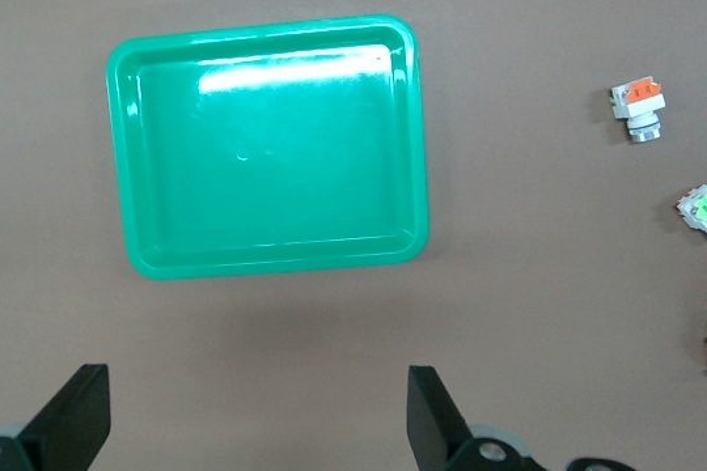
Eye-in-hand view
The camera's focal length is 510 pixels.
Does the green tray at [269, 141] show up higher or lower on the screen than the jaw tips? Higher.
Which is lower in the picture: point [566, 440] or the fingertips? Point [566, 440].
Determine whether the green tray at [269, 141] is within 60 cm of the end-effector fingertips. Yes.
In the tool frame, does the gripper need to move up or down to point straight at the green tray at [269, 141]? Up.
